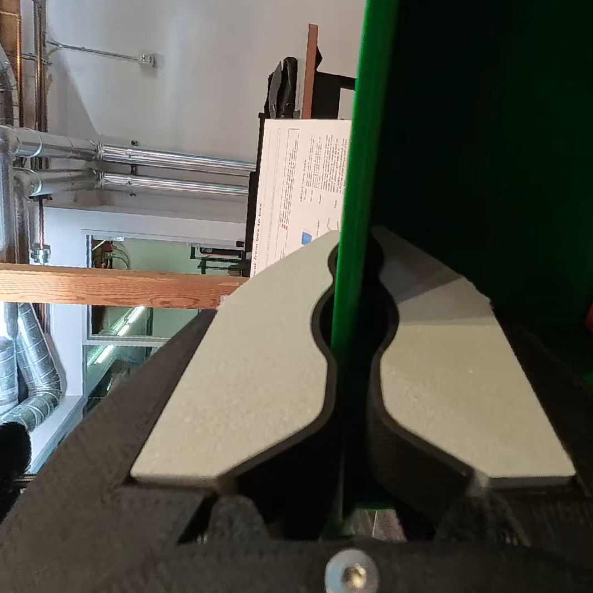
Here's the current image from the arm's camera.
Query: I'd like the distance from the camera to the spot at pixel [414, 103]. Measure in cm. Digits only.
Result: 15.1
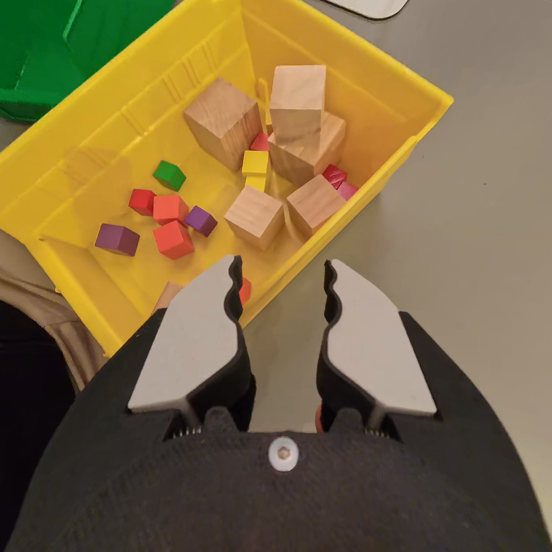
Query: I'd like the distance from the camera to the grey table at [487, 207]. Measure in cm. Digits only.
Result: 24.4
